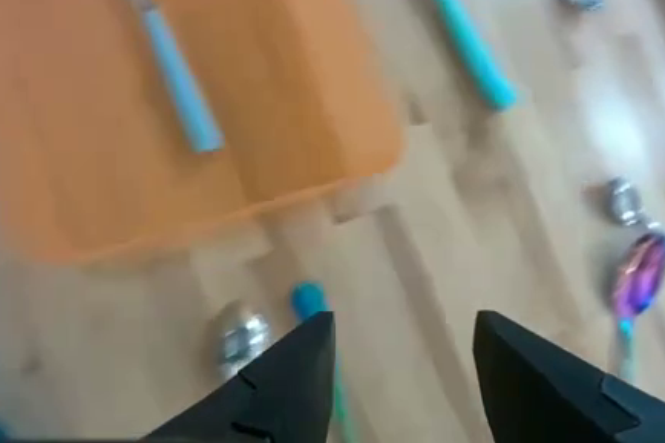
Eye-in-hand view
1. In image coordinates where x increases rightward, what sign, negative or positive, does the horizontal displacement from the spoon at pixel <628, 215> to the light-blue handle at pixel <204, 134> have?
negative
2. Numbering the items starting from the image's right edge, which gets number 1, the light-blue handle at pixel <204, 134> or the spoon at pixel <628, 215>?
the spoon
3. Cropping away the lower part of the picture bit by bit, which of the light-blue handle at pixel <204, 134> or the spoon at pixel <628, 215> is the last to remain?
the light-blue handle
